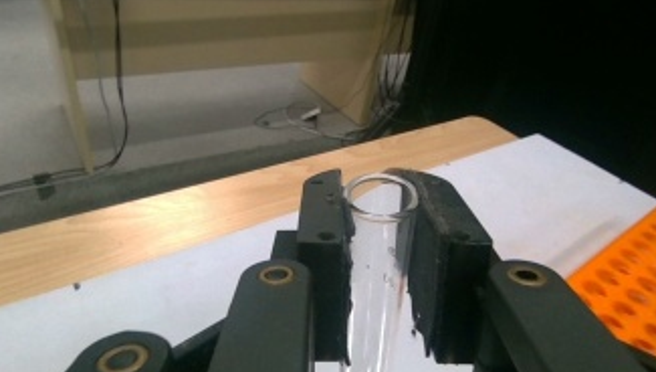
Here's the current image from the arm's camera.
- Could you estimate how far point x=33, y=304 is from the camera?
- about 0.29 meters
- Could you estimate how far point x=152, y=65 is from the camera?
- about 1.43 meters
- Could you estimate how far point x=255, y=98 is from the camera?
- about 2.15 meters
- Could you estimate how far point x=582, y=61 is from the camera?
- about 1.12 meters
